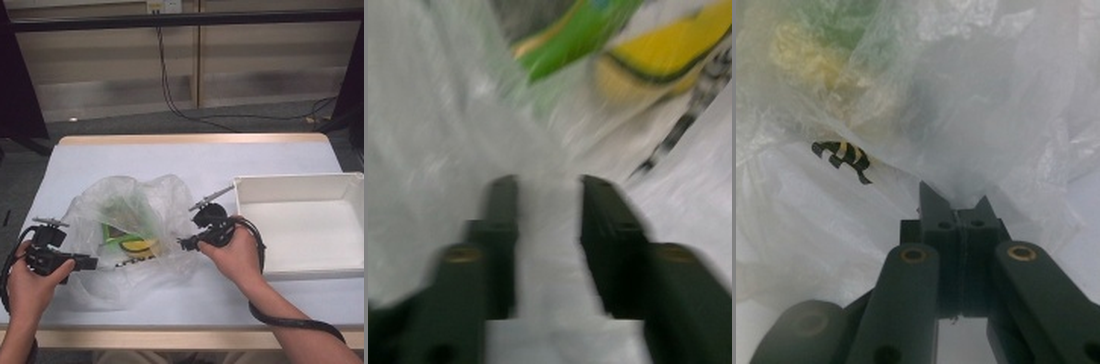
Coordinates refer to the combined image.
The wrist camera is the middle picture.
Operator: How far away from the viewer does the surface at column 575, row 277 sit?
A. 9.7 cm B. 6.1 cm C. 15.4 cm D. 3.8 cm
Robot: C.
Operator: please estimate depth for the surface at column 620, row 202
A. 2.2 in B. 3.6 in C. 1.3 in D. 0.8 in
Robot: B.
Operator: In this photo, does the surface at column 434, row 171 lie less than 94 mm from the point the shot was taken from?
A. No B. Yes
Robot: A.
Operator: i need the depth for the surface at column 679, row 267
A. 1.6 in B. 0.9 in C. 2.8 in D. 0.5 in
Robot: C.
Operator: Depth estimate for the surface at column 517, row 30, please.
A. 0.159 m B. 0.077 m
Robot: A.
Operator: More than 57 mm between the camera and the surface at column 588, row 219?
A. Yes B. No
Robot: A.
